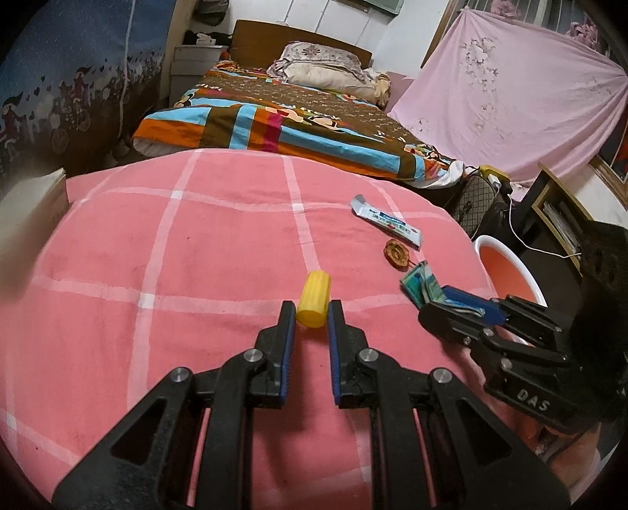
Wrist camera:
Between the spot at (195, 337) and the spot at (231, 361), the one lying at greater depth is the spot at (195, 337).
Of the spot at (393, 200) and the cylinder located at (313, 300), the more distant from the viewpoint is the spot at (393, 200).
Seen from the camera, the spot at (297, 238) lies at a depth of 7.0 inches.
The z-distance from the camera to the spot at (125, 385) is 2.9 inches.
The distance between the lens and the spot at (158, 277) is 4.7 inches.
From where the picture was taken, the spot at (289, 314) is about 4.1 inches away.
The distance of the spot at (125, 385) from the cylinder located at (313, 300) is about 4.1 inches.
